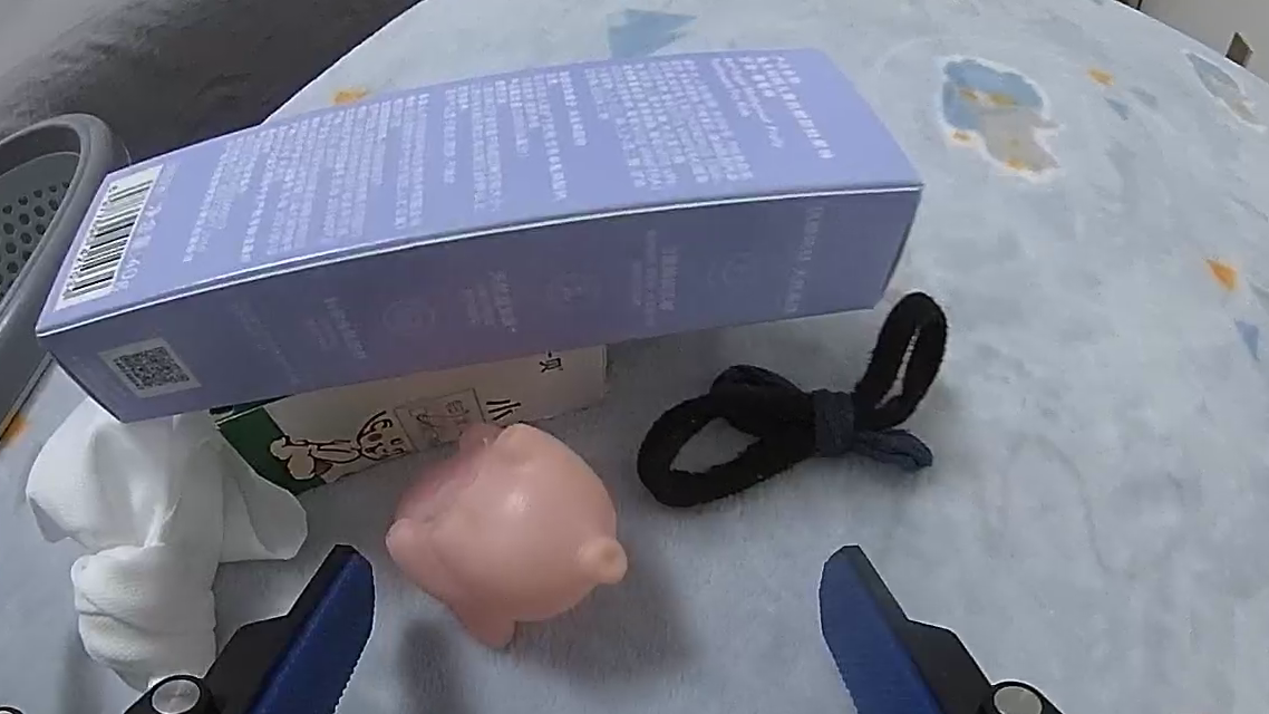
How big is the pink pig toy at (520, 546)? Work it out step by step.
True size ≈ 3.2 cm
Edges: (442, 461), (575, 607)
Size in the image = √((575 − 442)² + (607 − 461)²) = 197 px
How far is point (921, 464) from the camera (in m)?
0.14
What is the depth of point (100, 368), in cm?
9.9
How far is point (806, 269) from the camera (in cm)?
10.8
